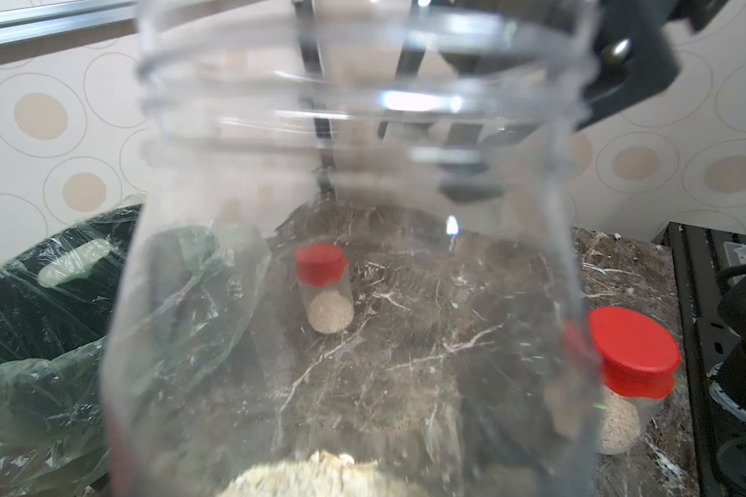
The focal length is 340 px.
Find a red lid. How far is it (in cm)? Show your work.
Location: (634, 343)
Endpoints: (602, 360), (675, 341)
Size in the image = sqrt((675 - 602)**2 + (360 - 341)**2) = 75 px
Actual size ~ 6.2 cm
Distance = focal length * actual size / size in the image = 340 * 6.2 / 75 = 28.1 cm
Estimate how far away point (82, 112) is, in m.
0.50
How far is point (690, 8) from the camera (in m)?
0.11
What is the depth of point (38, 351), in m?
0.30
